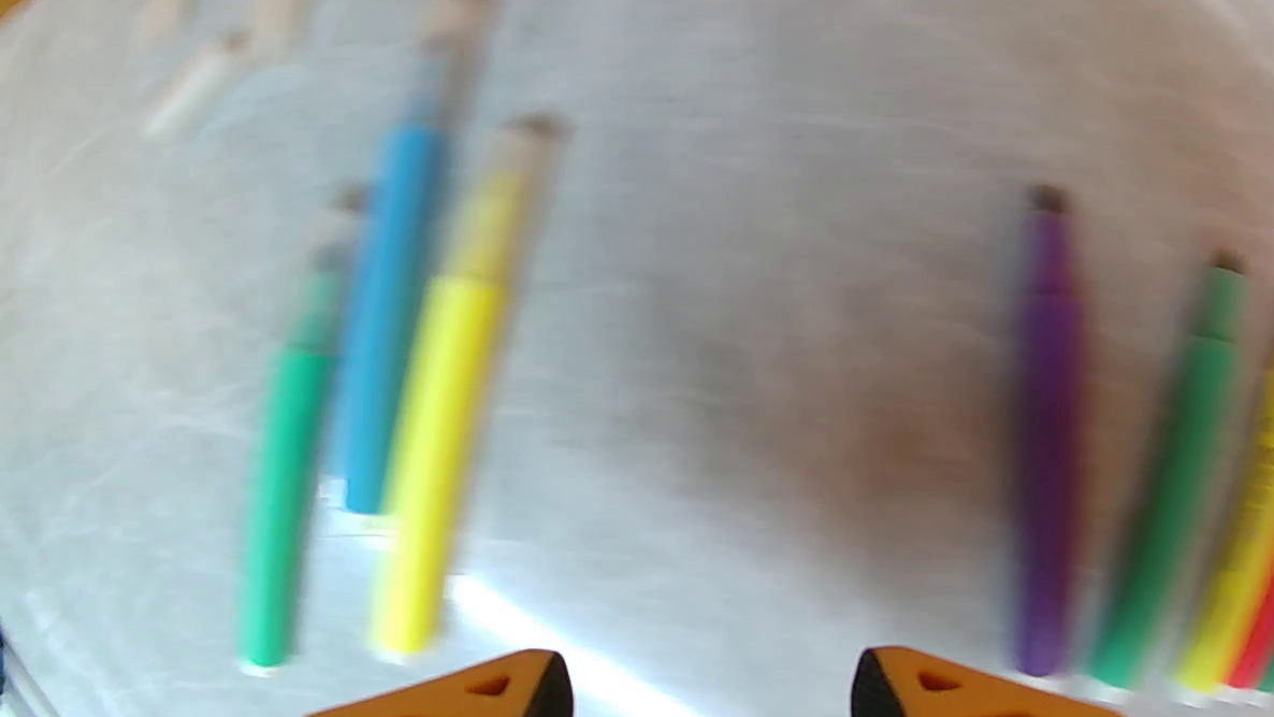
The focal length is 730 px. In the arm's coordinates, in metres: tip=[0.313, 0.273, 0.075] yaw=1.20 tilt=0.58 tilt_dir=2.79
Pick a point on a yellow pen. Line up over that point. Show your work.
Yellow pen: pixel (465, 301)
Spot straight below the gripper: (706, 544)
Offset right in the picture ~ -0.054 m
Offset up in the picture ~ 0.055 m
Picture right, in the arm's axes = (cos(yaw), sin(yaw)) = (cos(1.20), sin(1.20)) = (0.362, 0.932)
Picture up, in the arm's axes = (-sin(yaw), cos(yaw)) = (-0.932, 0.362)
Move = offset right * picture right + offset up * picture up = -0.054 * (0.362, 0.932) + 0.055 * (-0.932, 0.362) = (-0.071, -0.030) m
New position = tip + move = (0.313, 0.273) + (-0.071, -0.030) = (0.242, 0.243) m
Length of the move = sqrt((-0.071)**2 + (-0.030)**2) = 0.077 m
Already lined up (within 0.02 m)? 0.077 >= 0.02, so no
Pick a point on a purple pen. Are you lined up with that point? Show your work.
Purple pen: pixel (1053, 316)
Spot straight below the gripper: (706, 544)
Offset right in the picture ~ 0.082 m
Offset up in the picture ~ 0.051 m
Picture right, in the arm's axes = (cos(yaw), sin(yaw)) = (cos(1.20), sin(1.20)) = (0.362, 0.932)
Picture up, in the arm's axes = (-sin(yaw), cos(yaw)) = (-0.932, 0.362)
Move = offset right * picture right + offset up * picture up = 0.082 * (0.362, 0.932) + 0.051 * (-0.932, 0.362) = (-0.018, 0.095) m
New position = tip + move = (0.313, 0.273) + (-0.018, 0.095) = (0.295, 0.368) m
Length of the move = sqrt((-0.018)**2 + 0.095**2) = 0.097 m
Lined up (within 0.02 m)? 0.097 >= 0.02, so no
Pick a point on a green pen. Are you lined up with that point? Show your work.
Green pen: pixel (1157, 542)
Spot straight below the gripper: (706, 544)
Offset right in the picture ~ 0.114 m
Offset up in the picture ~ -0.007 m
Picture right, in the arm's axes = (cos(yaw), sin(yaw)) = (cos(1.20), sin(1.20)) = (0.362, 0.932)
Picture up, in the arm's axes = (-sin(yaw), cos(yaw)) = (-0.932, 0.362)
Move = offset right * picture right + offset up * picture up = 0.114 * (0.362, 0.932) + (-0.007) * (-0.932, 0.362) = (0.048, 0.104) m
New position = tip + move = (0.313, 0.273) + (0.048, 0.104) = (0.361, 0.377) m
Length of the move = sqrt(0.048**2 + 0.104**2) = 0.115 m
Lined up (within 0.02 m)? 0.115 >= 0.02, so no
